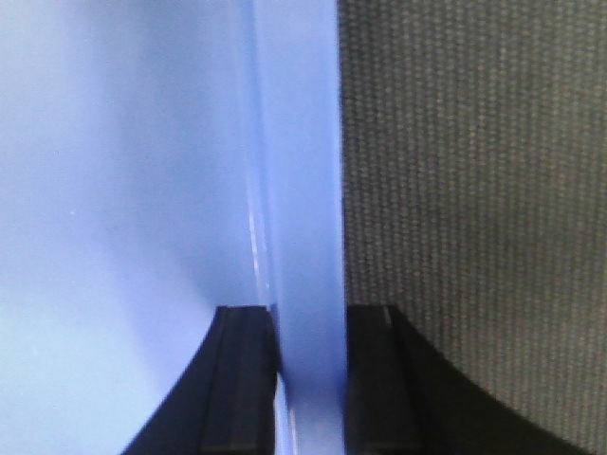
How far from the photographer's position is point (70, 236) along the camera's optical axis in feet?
0.415

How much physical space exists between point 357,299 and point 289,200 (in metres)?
0.053

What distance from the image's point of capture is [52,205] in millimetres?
123

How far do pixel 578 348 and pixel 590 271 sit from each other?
23 millimetres

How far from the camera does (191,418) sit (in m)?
0.072

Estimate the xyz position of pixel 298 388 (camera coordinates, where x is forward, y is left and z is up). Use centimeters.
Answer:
(9.5, 0.1, -3.6)

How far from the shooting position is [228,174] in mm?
119

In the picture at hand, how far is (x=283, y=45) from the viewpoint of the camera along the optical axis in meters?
0.079

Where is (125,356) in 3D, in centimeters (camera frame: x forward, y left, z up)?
(13.9, 5.2, -4.3)

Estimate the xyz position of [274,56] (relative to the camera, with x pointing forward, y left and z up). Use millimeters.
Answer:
(80, 5, 27)

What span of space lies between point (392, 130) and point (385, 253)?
33 mm

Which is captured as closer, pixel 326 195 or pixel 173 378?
pixel 326 195

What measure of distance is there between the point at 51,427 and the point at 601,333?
163mm

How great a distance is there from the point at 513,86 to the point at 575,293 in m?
0.058

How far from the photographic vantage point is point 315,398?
3.74 inches

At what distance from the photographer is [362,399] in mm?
78

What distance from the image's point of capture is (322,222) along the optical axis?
0.291 feet

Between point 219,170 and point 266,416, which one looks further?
point 219,170

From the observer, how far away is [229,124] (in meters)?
0.115

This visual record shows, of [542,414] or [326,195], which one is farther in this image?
[542,414]
